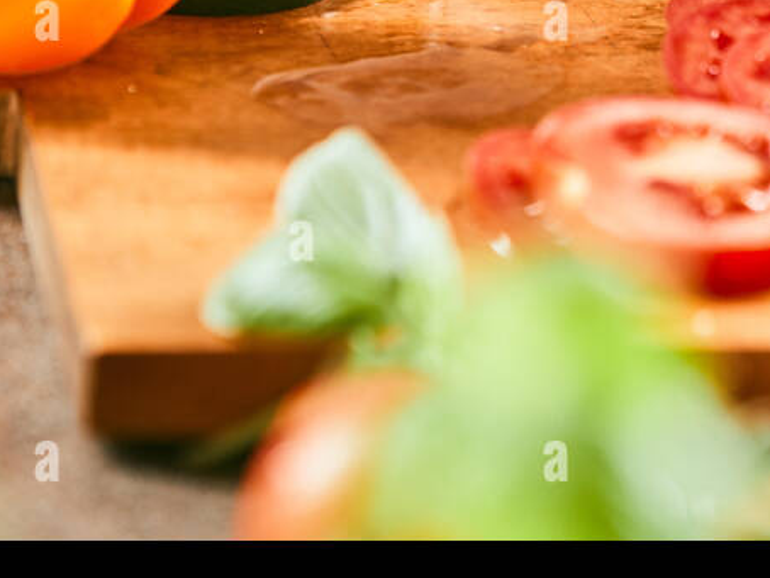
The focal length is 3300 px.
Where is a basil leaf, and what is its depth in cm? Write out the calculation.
Location: (562, 421)
Edge pixels: (385, 429), (733, 417)
Apparent span = sqrt((733 - 385)**2 + (429 - 417)**2) = 348 px
Real span ~ 5.0 cm
Depth = focal length * real span / apparent span = 3300 * 5.0 / 348 = 47.4 cm
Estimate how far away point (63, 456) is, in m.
0.554
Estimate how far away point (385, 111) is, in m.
0.655
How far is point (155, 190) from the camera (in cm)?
61.3
